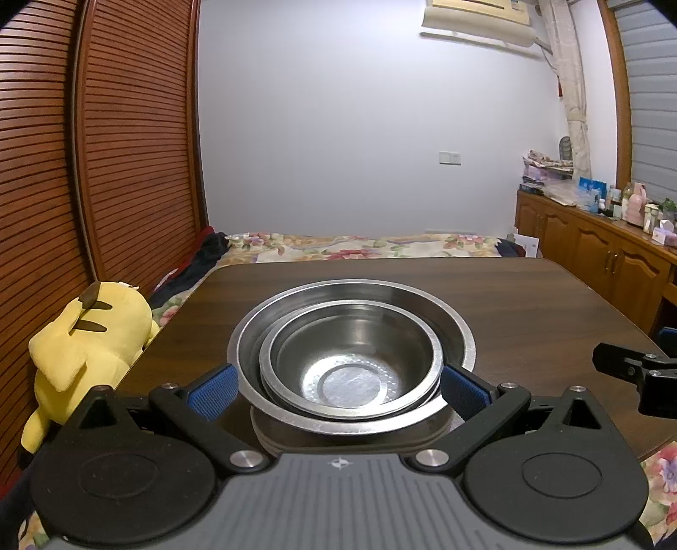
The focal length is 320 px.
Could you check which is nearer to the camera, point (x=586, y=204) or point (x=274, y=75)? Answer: Of point (x=586, y=204) and point (x=274, y=75), the one in front from the camera's view is point (x=586, y=204).
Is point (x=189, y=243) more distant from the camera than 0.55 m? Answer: yes
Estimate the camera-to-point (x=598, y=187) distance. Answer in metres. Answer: The camera is separated from point (x=598, y=187) by 1.4 m.
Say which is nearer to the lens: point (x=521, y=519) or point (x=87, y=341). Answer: Out of point (x=521, y=519) and point (x=87, y=341), closest to the camera is point (x=521, y=519).
